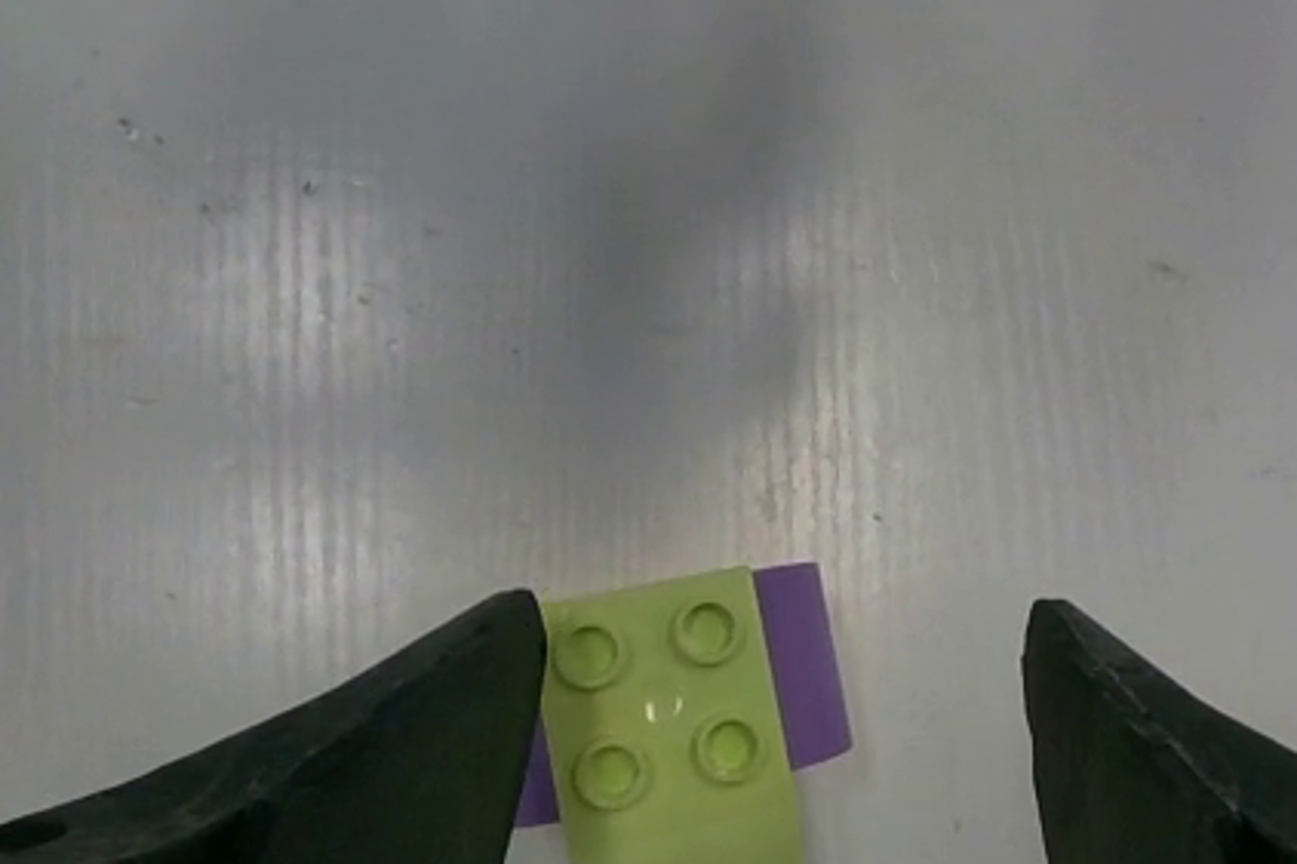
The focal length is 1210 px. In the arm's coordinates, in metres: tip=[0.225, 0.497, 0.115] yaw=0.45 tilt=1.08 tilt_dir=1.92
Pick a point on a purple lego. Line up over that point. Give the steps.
Purple lego: pixel (812, 708)
Going straight down, the gripper lands at: (760, 632)
Error right in the picture ≈ 0.011 m
Error up in the picture ≈ -0.010 m
Picture right, in the arm's axes = (cos(yaw), sin(yaw)) = (cos(0.45), sin(0.45)) = (0.900, 0.435)
Picture up, in the arm's axes = (-sin(yaw), cos(yaw)) = (-0.435, 0.900)
Move = error right × picture right + error up × picture up = 0.011 × (0.900, 0.435) + (-0.010) × (-0.435, 0.900) = (0.014, -0.004) m
Goal = tip + move = (0.225, 0.497) + (0.014, -0.004) = (0.239, 0.493) m
Distance to move = √(0.014² + (-0.004)²) = 0.015 m
Lined up already (within 0.02 m)? 0.015 < 0.02, so yes
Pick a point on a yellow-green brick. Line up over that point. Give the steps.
Yellow-green brick: pixel (662, 724)
Going straight down, the gripper lands at: (760, 632)
Error right in the picture ≈ -0.013 m
Error up in the picture ≈ -0.013 m
Picture right, in the arm's axes = (cos(yaw), sin(yaw)) = (cos(0.45), sin(0.45)) = (0.900, 0.435)
Picture up, in the arm's axes = (-sin(yaw), cos(yaw)) = (-0.435, 0.900)
Move = error right × picture right + error up × picture up = -0.013 × (0.900, 0.435) + (-0.013) × (-0.435, 0.900) = (-0.006, -0.017) m
Goal = tip + move = (0.225, 0.497) + (-0.006, -0.017) = (0.219, 0.480) m
Distance to move = √((-0.006)² + (-0.017)²) = 0.018 m
Lined up already (within 0.02 m)? 0.018 < 0.02, so yes
